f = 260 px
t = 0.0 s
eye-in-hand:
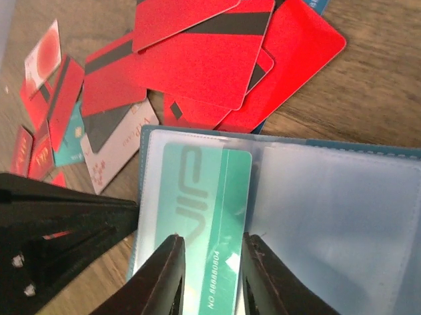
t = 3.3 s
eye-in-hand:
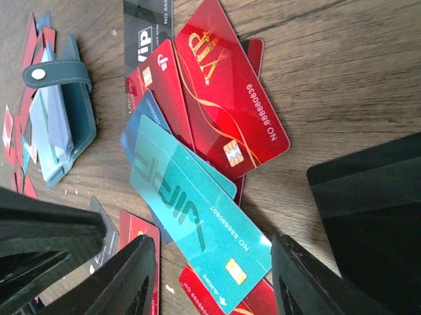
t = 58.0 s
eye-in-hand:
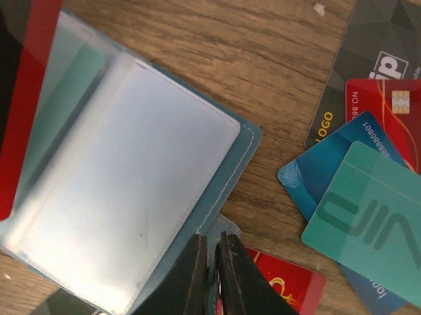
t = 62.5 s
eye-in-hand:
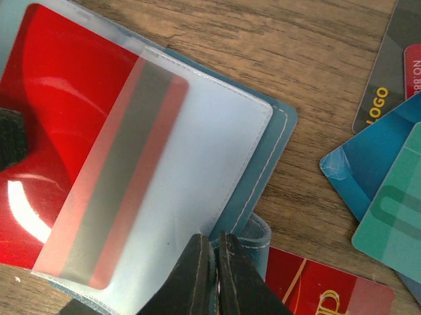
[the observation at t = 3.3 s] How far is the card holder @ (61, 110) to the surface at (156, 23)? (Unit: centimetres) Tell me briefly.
Roughly 12 cm in a straight line.
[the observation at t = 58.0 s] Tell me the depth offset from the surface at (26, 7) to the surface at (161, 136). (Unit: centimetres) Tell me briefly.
The surface at (161, 136) sits 4 cm further back.
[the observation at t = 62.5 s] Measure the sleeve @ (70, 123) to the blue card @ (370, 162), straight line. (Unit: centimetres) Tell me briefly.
About 11 cm.
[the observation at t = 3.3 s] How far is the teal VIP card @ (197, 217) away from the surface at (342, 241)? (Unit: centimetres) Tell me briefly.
About 7 cm apart.
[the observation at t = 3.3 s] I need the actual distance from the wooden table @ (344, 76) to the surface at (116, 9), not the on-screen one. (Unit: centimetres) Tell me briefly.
Looks like 17 cm.
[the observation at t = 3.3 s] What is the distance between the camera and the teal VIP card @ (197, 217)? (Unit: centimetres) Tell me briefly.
Estimated at 14 cm.
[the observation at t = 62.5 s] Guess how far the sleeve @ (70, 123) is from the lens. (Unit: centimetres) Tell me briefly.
It's roughly 9 cm from the lens.
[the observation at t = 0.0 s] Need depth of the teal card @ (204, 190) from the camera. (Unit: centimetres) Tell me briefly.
12 cm.
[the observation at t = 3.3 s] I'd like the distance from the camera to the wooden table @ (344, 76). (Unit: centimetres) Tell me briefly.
Somewhere near 9 cm.
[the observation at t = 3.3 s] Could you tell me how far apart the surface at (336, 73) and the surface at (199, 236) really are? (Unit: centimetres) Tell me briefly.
I'd say 10 cm.
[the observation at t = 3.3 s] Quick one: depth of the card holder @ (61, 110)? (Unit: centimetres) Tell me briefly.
I'd estimate 22 cm.
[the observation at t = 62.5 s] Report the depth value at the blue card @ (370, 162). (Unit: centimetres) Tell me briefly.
I'd estimate 10 cm.
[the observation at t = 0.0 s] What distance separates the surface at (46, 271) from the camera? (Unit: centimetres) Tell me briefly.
I'd estimate 14 cm.
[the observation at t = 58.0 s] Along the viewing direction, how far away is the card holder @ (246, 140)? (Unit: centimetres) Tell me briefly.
Depth: 11 cm.
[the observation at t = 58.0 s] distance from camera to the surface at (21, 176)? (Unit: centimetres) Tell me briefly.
Approximately 11 cm.
